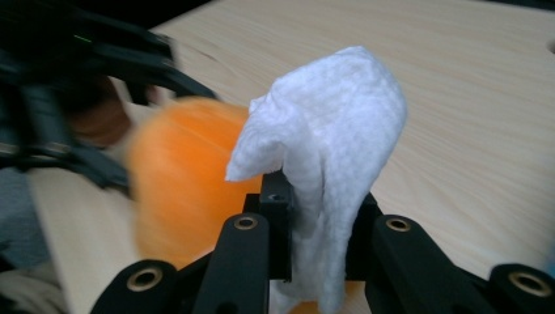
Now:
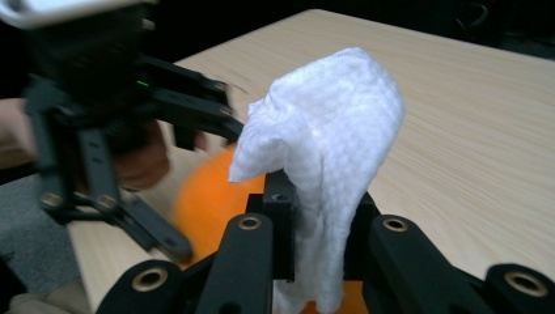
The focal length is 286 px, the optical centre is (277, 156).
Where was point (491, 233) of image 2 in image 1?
[448, 179]
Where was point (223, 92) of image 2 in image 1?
[166, 45]
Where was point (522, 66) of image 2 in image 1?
[495, 16]
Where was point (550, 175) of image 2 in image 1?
[510, 122]
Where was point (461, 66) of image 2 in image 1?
[434, 20]
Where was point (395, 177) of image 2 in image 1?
hidden
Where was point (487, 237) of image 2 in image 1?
[444, 183]
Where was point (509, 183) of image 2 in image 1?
[470, 132]
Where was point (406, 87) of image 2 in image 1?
[377, 44]
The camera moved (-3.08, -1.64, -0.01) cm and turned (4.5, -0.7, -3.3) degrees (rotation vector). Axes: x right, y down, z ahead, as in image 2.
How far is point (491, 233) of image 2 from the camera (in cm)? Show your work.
In image 1: (448, 179)
Lens distortion: small
With the camera's turn undone = (448, 179) rotated by (-4.5, 0.7, 3.3) degrees = (452, 212)
Parallax in x = 452 − 491 = -39 px
Pixels from centre = 452 − 277 = 175 px
Depth = (focal length × move right − pixels from centre × move ahead) ÷ parallax = (286 × (-3.08) − 175 × (-0.01)) ÷ (-39) = (-880.88 − (-1.75)) ÷ (-39) = -879.13 ÷ (-39) = 22.5 cm
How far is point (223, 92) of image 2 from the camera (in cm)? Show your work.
In image 1: (166, 45)
Lens distortion: small
With the camera's turn undone = (166, 45) rotated by (-4.5, 0.7, 3.3) degrees = (179, 65)
Parallax in x = 179 − 223 = -44 px
Pixels from centre = 179 − 277 = -98 px
Depth = (focal length × move right − pixels from centre × move ahead) ÷ parallax = (286 × (-3.08) − (-98) × (-0.01)) ÷ (-44) = (-880.88 − 0.98) ÷ (-44) = -881.86 ÷ (-44) = 20.0 cm
